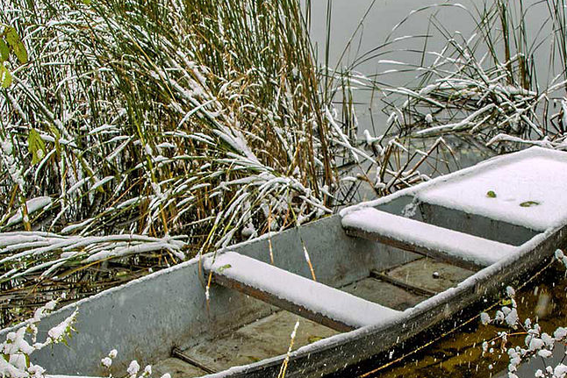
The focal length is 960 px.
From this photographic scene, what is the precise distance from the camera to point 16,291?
301cm

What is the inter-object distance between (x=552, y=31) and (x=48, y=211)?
9.64ft

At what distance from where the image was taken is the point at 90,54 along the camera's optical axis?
3.82 m

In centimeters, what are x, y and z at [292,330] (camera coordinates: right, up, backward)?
(3, -47, -317)

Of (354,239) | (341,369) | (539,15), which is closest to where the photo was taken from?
(341,369)

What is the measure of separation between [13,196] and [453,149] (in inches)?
97.1

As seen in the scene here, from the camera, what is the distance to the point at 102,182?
3519 mm

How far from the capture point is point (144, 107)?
12.4 ft

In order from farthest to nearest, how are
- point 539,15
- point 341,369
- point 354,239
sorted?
point 539,15
point 354,239
point 341,369

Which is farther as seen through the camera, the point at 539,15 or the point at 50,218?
the point at 539,15

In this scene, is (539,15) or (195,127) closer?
(195,127)

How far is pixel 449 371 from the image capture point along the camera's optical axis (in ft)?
9.91

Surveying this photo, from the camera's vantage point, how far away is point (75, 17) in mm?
3790

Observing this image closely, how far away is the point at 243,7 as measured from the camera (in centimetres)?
391

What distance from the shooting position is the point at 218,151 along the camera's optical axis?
147 inches

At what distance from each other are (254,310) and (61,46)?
1.50 meters

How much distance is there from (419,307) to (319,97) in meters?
1.56

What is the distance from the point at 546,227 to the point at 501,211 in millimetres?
229

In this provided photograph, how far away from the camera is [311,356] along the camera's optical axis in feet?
8.18

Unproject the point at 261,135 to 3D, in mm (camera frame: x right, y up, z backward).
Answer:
(-83, 213, -3900)

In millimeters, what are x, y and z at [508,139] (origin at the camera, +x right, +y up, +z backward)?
(1149, 255, -4840)

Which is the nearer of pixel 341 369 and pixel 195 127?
pixel 341 369

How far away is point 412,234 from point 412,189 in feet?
1.44
